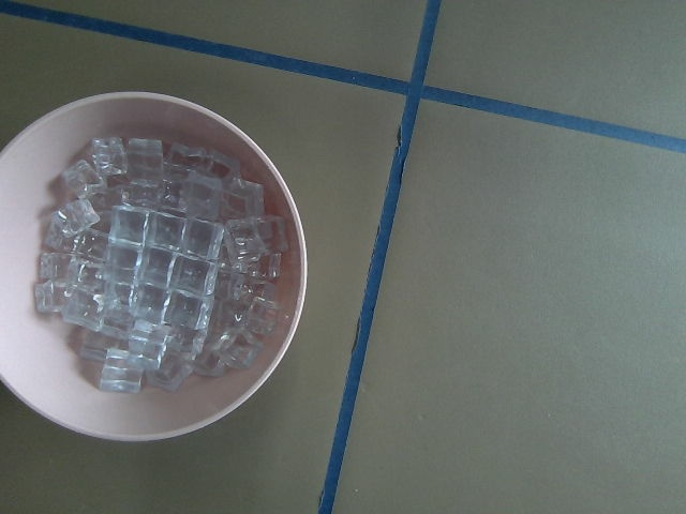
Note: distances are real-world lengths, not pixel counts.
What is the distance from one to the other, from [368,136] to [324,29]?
88 millimetres

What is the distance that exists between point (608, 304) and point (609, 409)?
0.265ft

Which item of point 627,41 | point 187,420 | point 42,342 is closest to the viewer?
point 187,420

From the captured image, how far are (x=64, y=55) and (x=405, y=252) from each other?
302mm

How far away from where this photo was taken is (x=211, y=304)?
0.329m

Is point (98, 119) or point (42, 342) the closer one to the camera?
point (98, 119)

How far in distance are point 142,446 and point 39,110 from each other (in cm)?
27.0

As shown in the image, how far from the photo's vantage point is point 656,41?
375 mm

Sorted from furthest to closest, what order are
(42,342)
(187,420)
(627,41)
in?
(627,41)
(42,342)
(187,420)

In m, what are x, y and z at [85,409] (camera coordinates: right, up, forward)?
(-0.160, -0.095, 0.306)

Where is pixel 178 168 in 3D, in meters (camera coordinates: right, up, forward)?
(-0.112, 0.058, 0.333)

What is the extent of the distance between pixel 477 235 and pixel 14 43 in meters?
0.385

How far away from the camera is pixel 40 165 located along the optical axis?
310mm

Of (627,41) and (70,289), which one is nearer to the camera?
(70,289)

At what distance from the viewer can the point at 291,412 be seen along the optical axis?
0.380 metres

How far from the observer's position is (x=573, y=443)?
379 mm

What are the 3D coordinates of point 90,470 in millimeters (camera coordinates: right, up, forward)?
(-196, -166, 381)

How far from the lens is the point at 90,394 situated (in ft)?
1.046

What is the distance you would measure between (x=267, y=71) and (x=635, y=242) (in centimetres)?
30.9

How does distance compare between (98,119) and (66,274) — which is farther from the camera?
(66,274)

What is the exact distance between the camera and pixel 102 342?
1.100 ft

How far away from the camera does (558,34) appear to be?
375mm

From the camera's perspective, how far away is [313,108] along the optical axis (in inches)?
14.87
